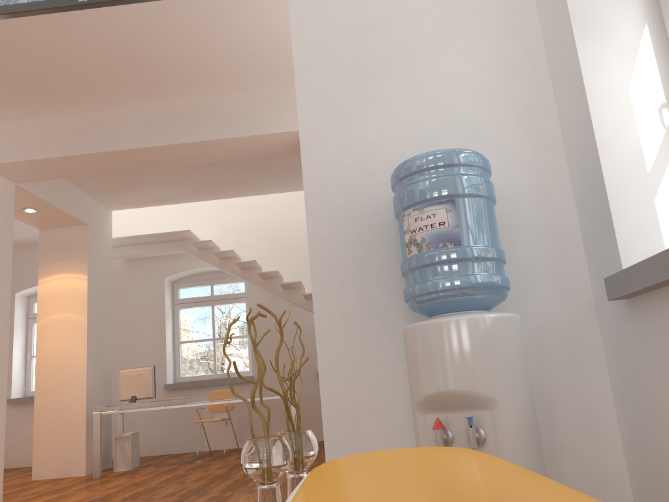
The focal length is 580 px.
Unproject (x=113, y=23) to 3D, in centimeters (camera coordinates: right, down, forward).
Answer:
(-159, -163, 417)

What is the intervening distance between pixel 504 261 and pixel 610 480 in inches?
36.6

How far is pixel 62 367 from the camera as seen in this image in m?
6.92

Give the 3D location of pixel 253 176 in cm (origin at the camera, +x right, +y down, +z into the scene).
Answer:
(-102, -94, 728)

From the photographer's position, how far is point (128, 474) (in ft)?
20.8

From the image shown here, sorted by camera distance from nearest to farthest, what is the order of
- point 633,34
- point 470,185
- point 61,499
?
1. point 470,185
2. point 633,34
3. point 61,499

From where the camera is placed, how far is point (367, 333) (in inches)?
91.9

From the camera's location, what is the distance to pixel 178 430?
8.54m

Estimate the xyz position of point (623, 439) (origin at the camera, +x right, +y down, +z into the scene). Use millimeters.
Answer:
(1079, 703, 2162)

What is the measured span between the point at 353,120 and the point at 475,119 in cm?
53

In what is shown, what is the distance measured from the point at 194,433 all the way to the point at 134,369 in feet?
6.60

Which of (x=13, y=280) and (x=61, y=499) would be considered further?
(x=13, y=280)

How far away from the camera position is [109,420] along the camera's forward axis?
7.35m

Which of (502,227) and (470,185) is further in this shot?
(502,227)

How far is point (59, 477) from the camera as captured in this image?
6.63 m

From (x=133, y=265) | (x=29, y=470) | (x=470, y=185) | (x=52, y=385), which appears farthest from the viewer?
(x=133, y=265)

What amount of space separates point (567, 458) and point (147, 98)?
4.51m

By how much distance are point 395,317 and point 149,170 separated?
5242 millimetres

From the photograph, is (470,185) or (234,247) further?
(234,247)

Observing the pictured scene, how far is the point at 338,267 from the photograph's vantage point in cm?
240

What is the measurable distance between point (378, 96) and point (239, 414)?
22.7ft

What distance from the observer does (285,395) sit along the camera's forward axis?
250 centimetres

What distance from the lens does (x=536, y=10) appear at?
8.58ft
